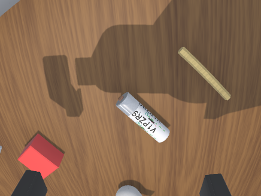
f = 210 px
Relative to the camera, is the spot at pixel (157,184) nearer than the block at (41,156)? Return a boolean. false
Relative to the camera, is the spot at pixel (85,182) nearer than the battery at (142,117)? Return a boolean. false
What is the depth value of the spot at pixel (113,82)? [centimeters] around 16.5cm
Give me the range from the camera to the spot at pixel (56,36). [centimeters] around 14.9cm
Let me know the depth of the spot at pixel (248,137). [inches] around 7.2in
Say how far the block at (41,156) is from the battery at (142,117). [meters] around 0.103m
